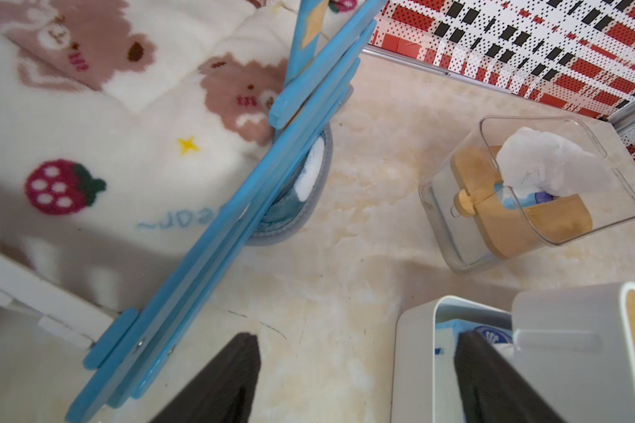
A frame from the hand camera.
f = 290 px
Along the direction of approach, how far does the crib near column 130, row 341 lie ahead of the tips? Approx. 1.1 cm
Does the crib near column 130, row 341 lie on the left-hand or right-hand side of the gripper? Left
